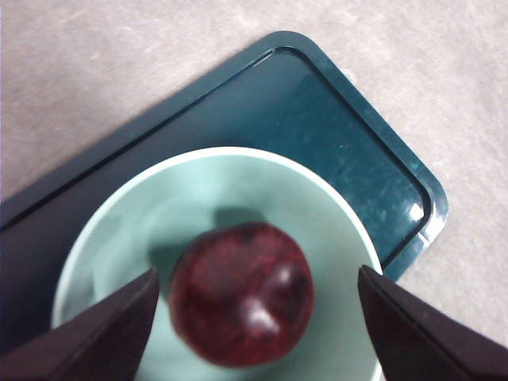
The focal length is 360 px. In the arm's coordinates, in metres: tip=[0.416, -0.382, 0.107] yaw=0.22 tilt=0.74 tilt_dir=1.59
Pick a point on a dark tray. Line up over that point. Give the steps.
Dark tray: pixel (279, 98)
Going straight down, the gripper lands at: (256, 282)
Offset right in the picture ≈ 0.023 m
Offset up in the picture ≈ 0.118 m
Picture right, in the arm's axes = (cos(yaw), sin(yaw)) = (cos(0.22), sin(0.22)) = (0.976, 0.218)
Picture up, in the arm's axes = (-sin(yaw), cos(yaw)) = (-0.218, 0.976)
Move = offset right × picture right + offset up × picture up = 0.023 × (0.976, 0.218) + 0.118 × (-0.218, 0.976) = (-0.003, 0.120) m
New position = tip + move = (0.416, -0.382) + (-0.003, 0.120) = (0.413, -0.262) m
Distance to move = √((-0.003)² + 0.120²) = 0.120 m
Already lined up (within 0.02 m)? 0.120 ≥ 0.02, so no
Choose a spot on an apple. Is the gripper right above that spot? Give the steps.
Apple: pixel (240, 294)
Going straight down, the gripper lands at: (256, 282)
Offset right in the picture ≈ -0.005 m
Offset up in the picture ≈ -0.005 m
Picture right, in the arm's axes = (cos(yaw), sin(yaw)) = (cos(0.22), sin(0.22)) = (0.976, 0.218)
Picture up, in the arm's axes = (-sin(yaw), cos(yaw)) = (-0.218, 0.976)
Move = offset right × picture right + offset up × picture up = -0.005 × (0.976, 0.218) + (-0.005) × (-0.218, 0.976) = (-0.004, -0.006) m
New position = tip + move = (0.416, -0.382) + (-0.004, -0.006) = (0.412, -0.388) m
Distance to move = √((-0.004)² + (-0.006)²) = 0.007 m
Lined up (within 0.02 m)? 0.007 < 0.02, so yes
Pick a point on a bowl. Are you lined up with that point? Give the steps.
Bowl: pixel (200, 190)
Going straight down, the gripper lands at: (256, 282)
Offset right in the picture ≈ -0.022 m
Offset up in the picture ≈ 0.044 m
Picture right, in the arm's axes = (cos(yaw), sin(yaw)) = (cos(0.22), sin(0.22)) = (0.976, 0.218)
Picture up, in the arm's axes = (-sin(yaw), cos(yaw)) = (-0.218, 0.976)
Move = offset right × picture right + offset up × picture up = -0.022 × (0.976, 0.218) + 0.044 × (-0.218, 0.976) = (-0.031, 0.038) m
New position = tip + move = (0.416, -0.382) + (-0.031, 0.038) = (0.385, -0.344) m
Distance to move = √((-0.031)² + 0.038²) = 0.049 m
Lined up (within 0.02 m)? 0.049 ≥ 0.02, so no
